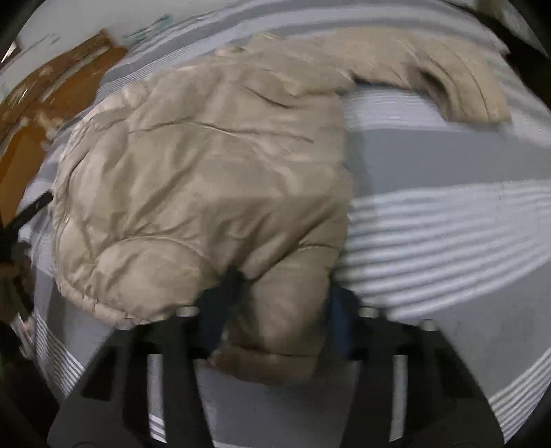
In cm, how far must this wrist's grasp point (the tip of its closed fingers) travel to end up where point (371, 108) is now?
17.2

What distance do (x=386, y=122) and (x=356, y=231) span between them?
0.113 metres

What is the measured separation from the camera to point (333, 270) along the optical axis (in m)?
0.101

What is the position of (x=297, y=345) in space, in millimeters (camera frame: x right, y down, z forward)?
(10, 56, 84)

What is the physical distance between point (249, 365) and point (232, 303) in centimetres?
3.1

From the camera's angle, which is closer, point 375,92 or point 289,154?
point 289,154

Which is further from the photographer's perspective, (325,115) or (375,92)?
(375,92)

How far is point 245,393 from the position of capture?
0.254 ft

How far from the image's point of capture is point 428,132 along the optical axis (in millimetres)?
136

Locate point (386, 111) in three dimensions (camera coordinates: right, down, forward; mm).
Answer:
(103, -102, 160)

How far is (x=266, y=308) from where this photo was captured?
0.092 m

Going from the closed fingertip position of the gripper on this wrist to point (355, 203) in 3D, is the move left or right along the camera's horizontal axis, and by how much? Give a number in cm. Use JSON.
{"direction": "right", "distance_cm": 4.5}

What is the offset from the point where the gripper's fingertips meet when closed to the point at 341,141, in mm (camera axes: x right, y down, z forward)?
(44, -90, 4)

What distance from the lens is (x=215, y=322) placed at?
0.241 feet

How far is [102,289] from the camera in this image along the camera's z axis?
97 mm

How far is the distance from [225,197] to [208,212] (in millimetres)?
11

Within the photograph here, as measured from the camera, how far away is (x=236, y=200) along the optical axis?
0.104m

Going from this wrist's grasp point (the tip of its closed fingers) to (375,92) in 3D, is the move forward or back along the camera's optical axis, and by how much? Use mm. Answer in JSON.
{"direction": "forward", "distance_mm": 54}

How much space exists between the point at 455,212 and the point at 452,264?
3.5 cm

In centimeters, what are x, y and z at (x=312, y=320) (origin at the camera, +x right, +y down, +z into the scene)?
(1.7, 4.6, 8.9)

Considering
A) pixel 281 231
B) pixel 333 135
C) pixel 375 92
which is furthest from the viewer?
pixel 375 92

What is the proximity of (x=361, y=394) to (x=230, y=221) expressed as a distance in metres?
0.090

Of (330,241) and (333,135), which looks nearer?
(330,241)

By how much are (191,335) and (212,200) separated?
0.064 metres

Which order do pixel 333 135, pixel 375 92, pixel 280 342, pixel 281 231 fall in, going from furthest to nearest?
pixel 375 92, pixel 333 135, pixel 281 231, pixel 280 342

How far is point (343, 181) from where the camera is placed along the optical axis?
0.119 meters

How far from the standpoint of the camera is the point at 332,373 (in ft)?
0.253
